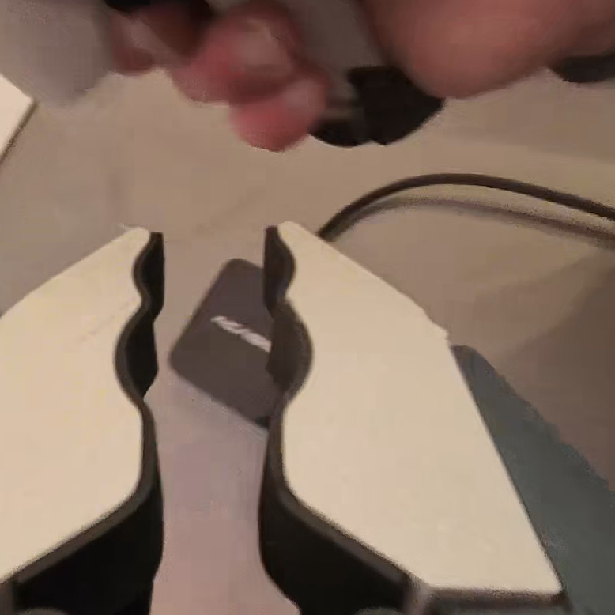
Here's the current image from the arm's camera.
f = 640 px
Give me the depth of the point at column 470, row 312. 26.5 centimetres.
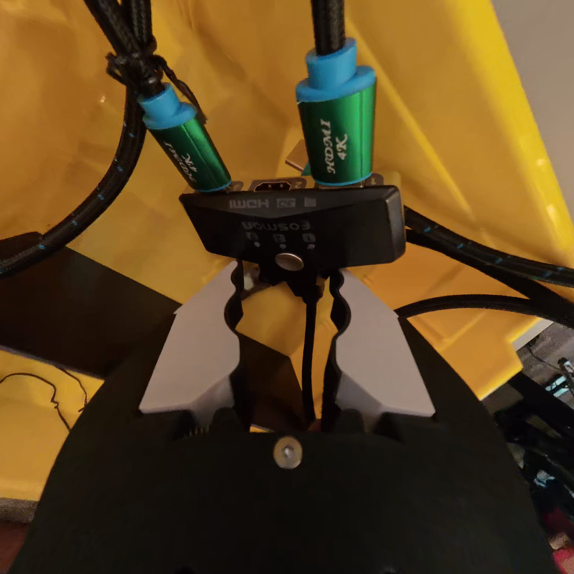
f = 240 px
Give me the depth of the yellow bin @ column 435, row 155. 8.0 centimetres.
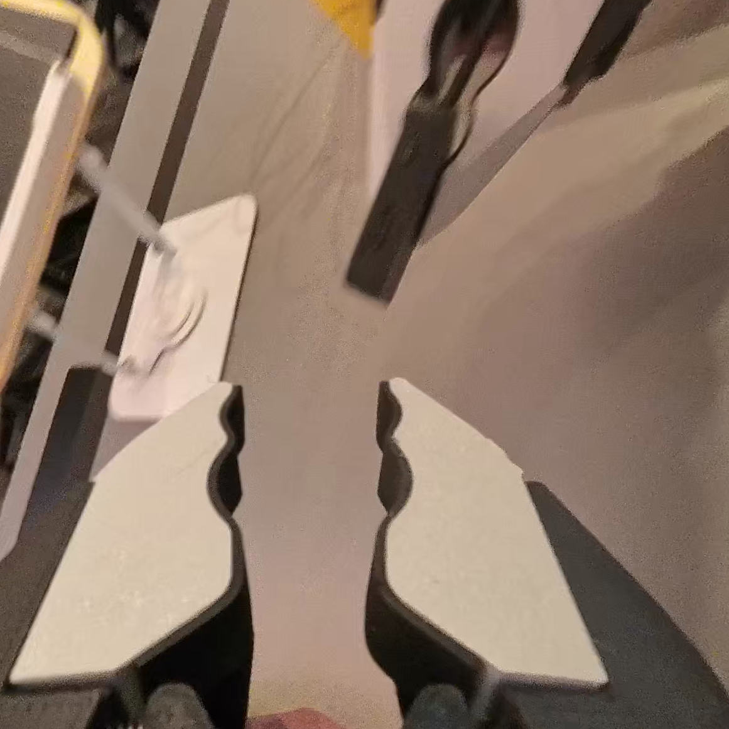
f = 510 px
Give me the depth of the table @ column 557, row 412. 28.3 centimetres.
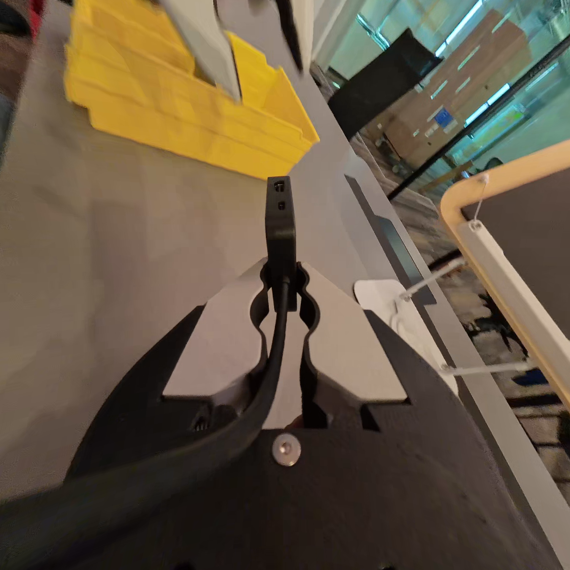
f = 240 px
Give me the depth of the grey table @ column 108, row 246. 22.5 centimetres.
